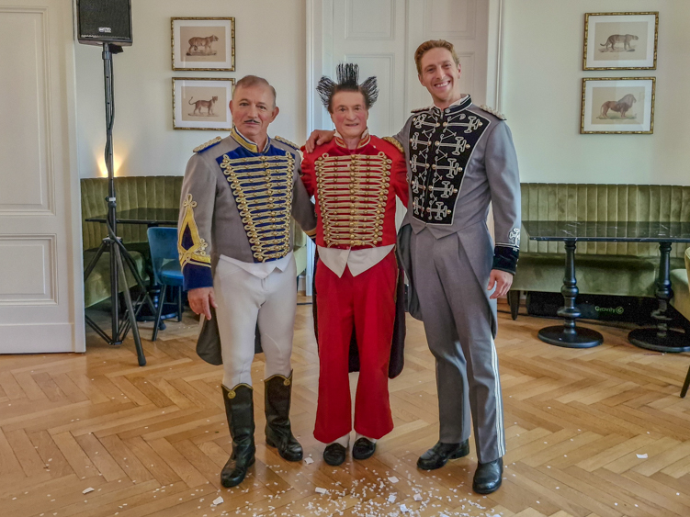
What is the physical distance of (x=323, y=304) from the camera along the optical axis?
2.74 meters

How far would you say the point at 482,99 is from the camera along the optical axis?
5.73 m

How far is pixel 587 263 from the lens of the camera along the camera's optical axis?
5.06m

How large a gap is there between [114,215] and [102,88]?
6.64ft

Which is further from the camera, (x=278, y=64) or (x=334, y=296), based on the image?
(x=278, y=64)

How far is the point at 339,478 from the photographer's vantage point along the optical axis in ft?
8.89

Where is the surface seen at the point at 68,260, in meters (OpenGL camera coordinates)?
(-1.56, -0.01, -4.29)

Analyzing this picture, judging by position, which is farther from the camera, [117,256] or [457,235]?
[117,256]

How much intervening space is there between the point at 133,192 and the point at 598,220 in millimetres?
3478

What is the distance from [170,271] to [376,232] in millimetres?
2292

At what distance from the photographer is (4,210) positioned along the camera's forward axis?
4224 mm

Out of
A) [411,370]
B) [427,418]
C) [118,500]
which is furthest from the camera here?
[411,370]

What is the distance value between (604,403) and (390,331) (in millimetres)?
1366

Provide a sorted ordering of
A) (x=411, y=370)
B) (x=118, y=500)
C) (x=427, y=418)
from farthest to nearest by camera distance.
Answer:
(x=411, y=370) → (x=427, y=418) → (x=118, y=500)

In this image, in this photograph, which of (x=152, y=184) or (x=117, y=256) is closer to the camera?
(x=117, y=256)

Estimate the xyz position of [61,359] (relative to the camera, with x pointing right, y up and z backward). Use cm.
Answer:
(-157, -56, -420)

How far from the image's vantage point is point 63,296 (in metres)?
4.31

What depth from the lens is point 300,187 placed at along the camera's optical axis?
279 cm

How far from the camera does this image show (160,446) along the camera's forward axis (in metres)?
3.00

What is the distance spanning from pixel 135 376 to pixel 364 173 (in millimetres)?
1916

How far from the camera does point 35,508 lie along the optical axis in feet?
8.17

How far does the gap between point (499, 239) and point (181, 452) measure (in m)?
1.47

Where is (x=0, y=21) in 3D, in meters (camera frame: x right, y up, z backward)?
(-1.85, 1.27, -4.09)
